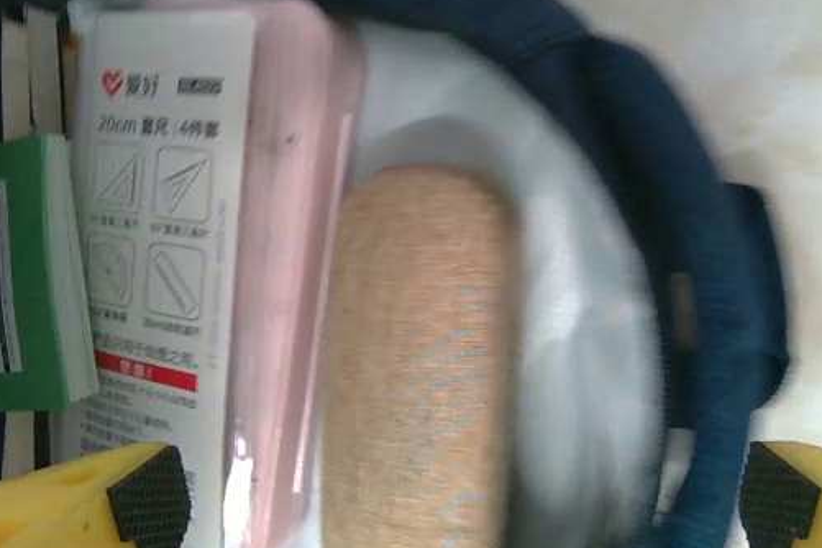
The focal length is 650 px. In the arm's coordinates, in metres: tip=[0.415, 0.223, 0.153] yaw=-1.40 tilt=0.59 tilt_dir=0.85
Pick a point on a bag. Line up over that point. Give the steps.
Bag: pixel (699, 228)
Going straight down, the gripper lands at: (621, 331)
Offset right in the picture ≈ 0.028 m
Offset up in the picture ≈ 0.036 m
Picture right, in the arm's axes = (cos(yaw), sin(yaw)) = (cos(-1.40), sin(-1.40)) = (0.170, -0.985)
Picture up, in the arm's axes = (-sin(yaw), cos(yaw)) = (0.985, 0.170)
Move = offset right · picture right + offset up · picture up = 0.028 · (0.170, -0.985) + 0.036 · (0.985, 0.170) = (0.040, -0.021) m
Target = tip + move = (0.415, 0.223) + (0.040, -0.021) = (0.455, 0.202) m
Length of the move = √(0.040² + (-0.021)²) = 0.045 m
Lined up before moving (within 0.02 m)? 0.045 ≥ 0.02, so no
